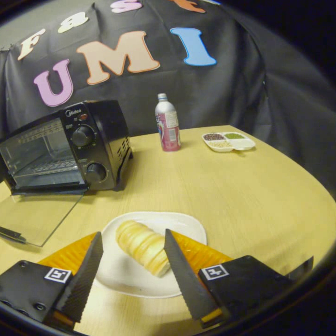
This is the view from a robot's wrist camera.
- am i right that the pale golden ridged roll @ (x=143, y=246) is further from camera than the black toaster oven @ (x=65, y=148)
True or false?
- False
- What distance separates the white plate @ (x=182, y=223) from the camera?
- 20.6cm
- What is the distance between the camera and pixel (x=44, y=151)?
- 40.6cm
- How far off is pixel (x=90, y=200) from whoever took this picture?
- 27.3cm
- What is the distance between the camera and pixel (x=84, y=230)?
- 20.1cm
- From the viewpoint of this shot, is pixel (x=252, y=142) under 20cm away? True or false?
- False
